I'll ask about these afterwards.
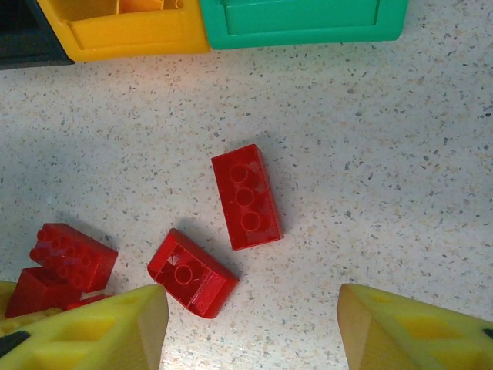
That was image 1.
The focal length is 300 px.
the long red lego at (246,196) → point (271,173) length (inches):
1.2
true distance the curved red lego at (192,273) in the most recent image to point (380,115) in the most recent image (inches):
6.4
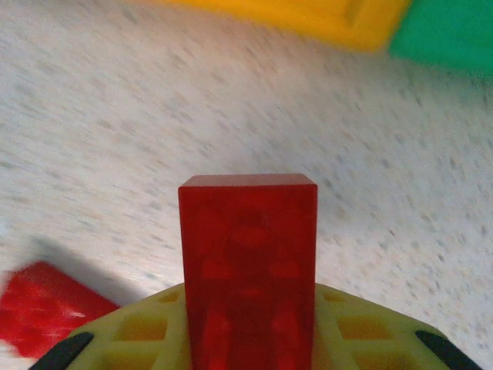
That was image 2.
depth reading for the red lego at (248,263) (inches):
2.9
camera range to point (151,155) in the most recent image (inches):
5.7
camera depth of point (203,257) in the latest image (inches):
2.9
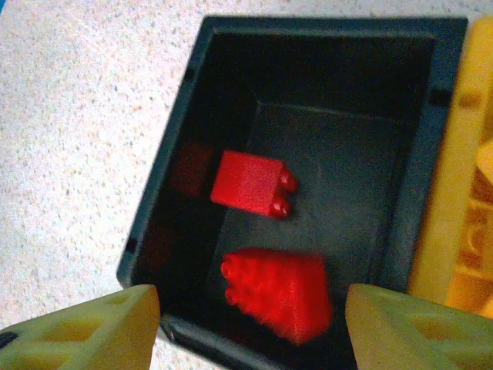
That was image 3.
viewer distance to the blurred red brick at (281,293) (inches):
5.4
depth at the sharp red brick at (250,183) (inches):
7.0
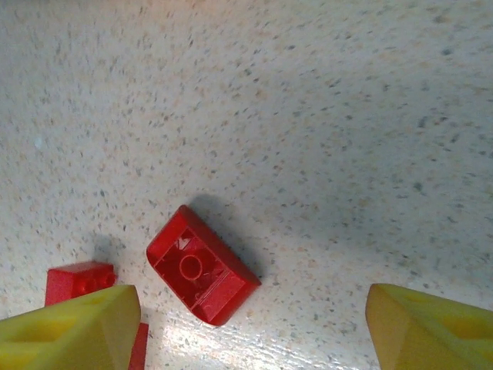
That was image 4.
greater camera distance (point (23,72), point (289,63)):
point (23,72)
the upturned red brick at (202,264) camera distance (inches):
6.1
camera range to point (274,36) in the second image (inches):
5.4
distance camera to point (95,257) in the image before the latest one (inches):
9.8
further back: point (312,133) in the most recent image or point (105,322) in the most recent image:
point (312,133) in the most recent image
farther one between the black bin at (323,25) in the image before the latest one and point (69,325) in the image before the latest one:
black bin at (323,25) in the image before the latest one
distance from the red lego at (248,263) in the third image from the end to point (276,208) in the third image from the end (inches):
0.6
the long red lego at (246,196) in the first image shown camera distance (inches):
7.7
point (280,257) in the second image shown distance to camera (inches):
2.8
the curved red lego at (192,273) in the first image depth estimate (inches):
7.9
